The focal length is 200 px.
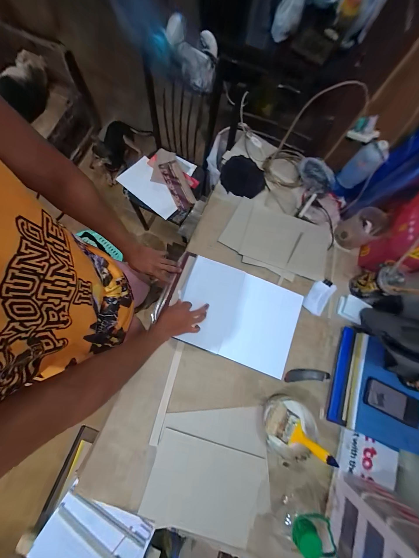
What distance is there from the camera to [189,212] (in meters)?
1.056

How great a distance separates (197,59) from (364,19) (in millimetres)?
938

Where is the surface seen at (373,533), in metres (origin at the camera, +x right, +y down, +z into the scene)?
(0.387, 0.602, 0.466)

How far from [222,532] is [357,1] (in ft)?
7.030

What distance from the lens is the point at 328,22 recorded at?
953mm

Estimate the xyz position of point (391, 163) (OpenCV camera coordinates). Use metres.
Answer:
(0.544, -0.347, 0.589)

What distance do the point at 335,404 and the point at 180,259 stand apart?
26.31 inches

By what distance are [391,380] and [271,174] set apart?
0.791 meters

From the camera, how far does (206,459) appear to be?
0.545m

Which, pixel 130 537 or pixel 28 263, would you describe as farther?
pixel 130 537

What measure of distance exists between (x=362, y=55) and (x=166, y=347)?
122.0cm

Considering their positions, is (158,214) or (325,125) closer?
(325,125)

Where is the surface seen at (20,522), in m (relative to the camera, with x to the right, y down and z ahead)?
(-1.043, 1.345, 1.086)

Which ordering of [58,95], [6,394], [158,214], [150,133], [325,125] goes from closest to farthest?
[6,394] → [325,125] → [158,214] → [58,95] → [150,133]

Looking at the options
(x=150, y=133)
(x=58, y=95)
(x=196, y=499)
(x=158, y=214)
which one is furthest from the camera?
(x=150, y=133)

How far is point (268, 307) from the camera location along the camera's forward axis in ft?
2.122

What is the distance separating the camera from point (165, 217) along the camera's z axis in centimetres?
106.3

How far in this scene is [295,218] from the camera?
2.346ft

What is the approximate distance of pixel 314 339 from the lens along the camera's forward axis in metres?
0.659

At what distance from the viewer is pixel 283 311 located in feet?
2.134

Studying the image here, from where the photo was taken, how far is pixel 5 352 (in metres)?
0.201

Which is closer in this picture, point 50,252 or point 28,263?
point 28,263

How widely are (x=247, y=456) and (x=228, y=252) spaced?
2.006 feet
